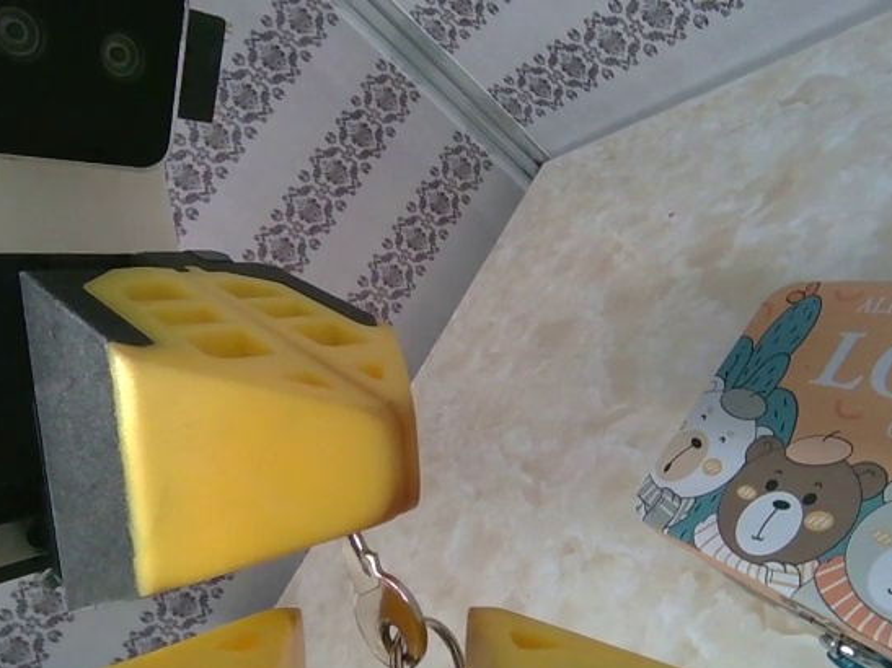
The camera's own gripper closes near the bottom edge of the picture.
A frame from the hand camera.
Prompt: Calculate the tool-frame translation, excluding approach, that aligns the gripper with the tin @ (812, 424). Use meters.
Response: right by 0.163 m, down by 0.041 m

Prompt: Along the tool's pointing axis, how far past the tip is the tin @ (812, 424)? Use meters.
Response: around 0.143 m

